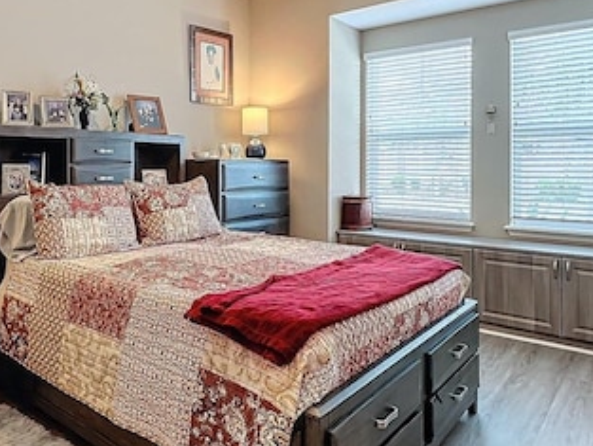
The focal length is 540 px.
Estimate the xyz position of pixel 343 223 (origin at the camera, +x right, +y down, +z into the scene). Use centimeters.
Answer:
(39, -2, 514)

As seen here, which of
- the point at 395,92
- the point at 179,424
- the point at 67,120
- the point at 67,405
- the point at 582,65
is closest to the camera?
the point at 179,424

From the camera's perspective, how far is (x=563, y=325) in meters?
4.14

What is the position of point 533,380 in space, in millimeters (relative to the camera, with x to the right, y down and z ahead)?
(1307, 870, 3523)

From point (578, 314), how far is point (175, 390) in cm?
312

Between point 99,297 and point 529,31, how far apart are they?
393 cm

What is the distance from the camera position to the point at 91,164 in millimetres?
3394

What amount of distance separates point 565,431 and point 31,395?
8.42ft

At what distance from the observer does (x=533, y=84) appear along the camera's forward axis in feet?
14.9

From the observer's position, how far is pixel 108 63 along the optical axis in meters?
3.80

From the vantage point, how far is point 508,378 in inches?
139

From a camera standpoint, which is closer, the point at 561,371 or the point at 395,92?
the point at 561,371

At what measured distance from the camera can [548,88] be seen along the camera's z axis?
449cm

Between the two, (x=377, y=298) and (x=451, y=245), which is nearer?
(x=377, y=298)

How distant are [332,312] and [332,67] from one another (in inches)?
136

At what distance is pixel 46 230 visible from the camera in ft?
8.75

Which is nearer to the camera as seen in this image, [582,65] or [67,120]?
[67,120]

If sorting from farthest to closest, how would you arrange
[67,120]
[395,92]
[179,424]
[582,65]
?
[395,92] > [582,65] > [67,120] > [179,424]

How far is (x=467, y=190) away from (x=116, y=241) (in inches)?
125

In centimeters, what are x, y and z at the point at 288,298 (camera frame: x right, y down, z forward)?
(-4, 26, 201)

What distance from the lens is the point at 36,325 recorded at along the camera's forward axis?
8.13ft

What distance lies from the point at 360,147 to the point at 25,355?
376cm

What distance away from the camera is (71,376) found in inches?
90.4
